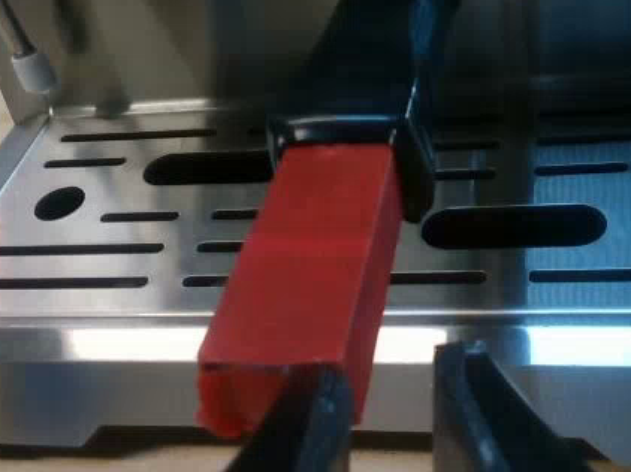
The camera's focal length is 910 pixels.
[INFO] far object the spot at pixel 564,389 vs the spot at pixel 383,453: spot at pixel 383,453
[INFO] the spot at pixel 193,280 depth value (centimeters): 30
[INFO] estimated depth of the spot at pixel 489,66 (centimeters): 33
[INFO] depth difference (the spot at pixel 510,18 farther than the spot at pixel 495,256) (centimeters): 4
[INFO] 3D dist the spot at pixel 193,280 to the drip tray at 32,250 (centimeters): 7
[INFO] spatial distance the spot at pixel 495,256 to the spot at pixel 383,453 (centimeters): 8
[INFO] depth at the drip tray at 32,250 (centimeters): 33
